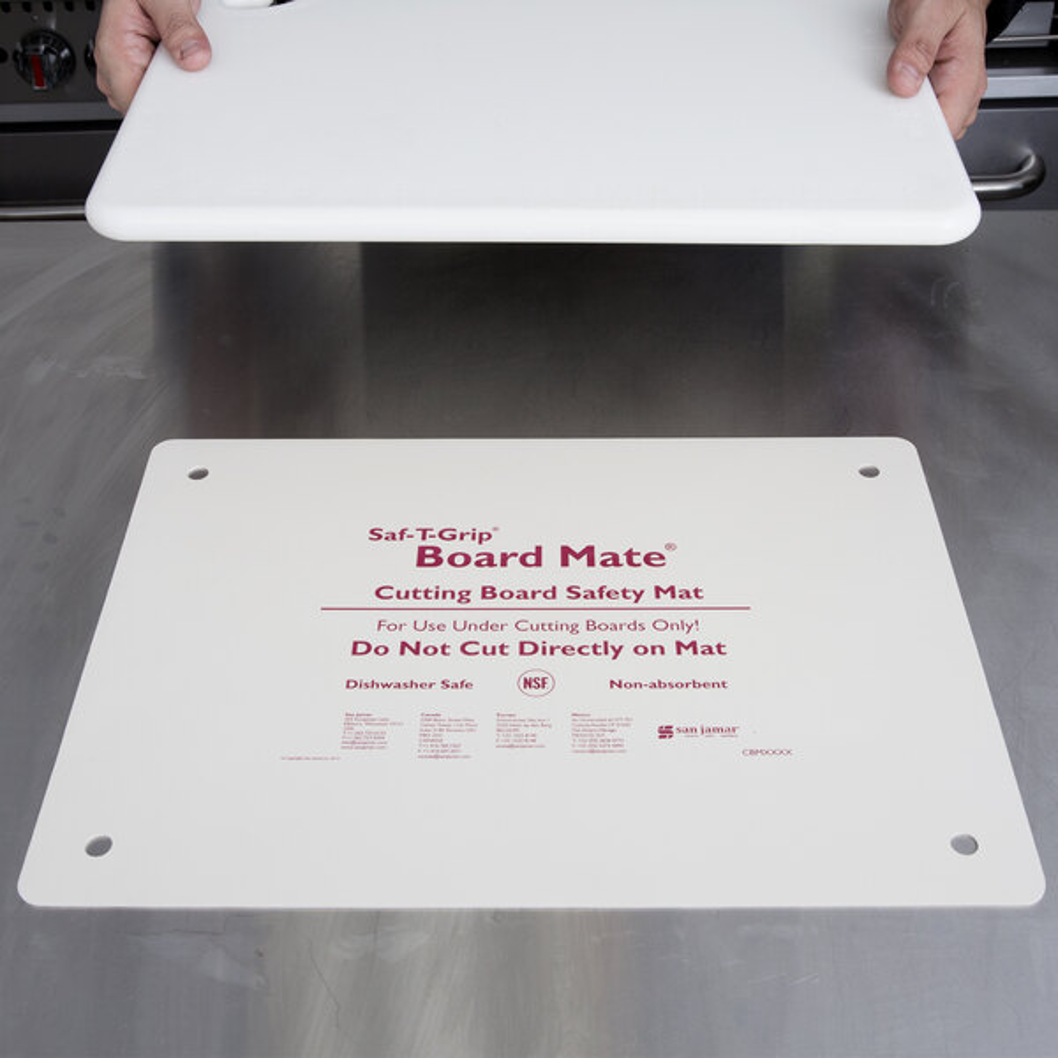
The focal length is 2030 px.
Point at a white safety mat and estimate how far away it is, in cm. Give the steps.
Pixel: (535, 686)
Endpoints: (76, 700), (986, 686)
Apparent span = √((986 - 76)² + (700 - 686)²) = 910 px
Real span ≈ 45.7 cm
Depth = focal length · real span / apparent span = 2030 · 45.7 / 910 = 101.9 cm
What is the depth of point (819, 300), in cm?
127.2
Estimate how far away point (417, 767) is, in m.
0.989
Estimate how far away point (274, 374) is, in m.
1.219
